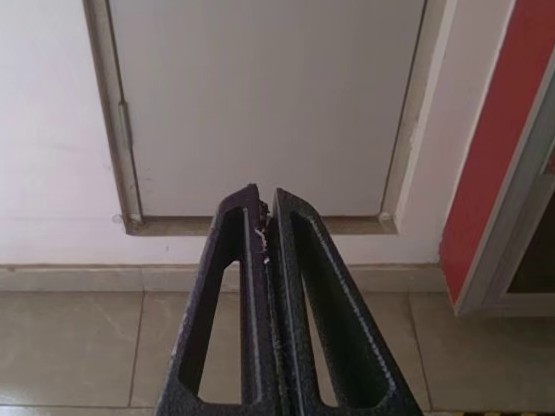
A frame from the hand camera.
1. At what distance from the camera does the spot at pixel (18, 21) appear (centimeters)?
The spot at pixel (18, 21) sits about 100.1 cm away.
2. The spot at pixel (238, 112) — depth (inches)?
I'd say 46.7 in.
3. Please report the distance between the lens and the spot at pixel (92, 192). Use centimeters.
126.1 cm, roughly.
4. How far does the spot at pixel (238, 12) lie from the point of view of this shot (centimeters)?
I'd estimate 105.1 cm.
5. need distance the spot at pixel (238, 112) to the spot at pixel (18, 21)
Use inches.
Roughly 15.8 in in a straight line.
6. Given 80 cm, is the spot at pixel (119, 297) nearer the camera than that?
nope
